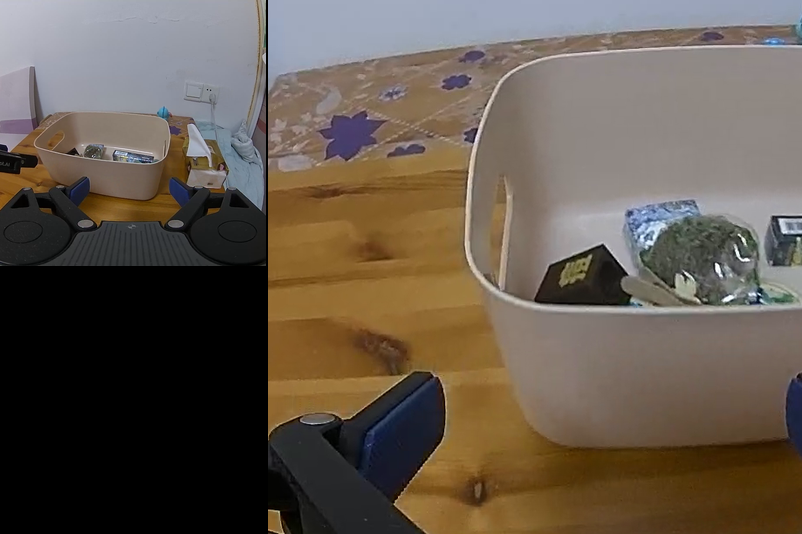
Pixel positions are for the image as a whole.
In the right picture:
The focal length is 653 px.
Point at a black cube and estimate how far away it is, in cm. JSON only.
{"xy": [580, 276], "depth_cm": 33.6}
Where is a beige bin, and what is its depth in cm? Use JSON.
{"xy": [794, 354], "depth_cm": 23.6}
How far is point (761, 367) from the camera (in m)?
0.242
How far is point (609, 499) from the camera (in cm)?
28.5
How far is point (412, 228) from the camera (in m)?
0.436
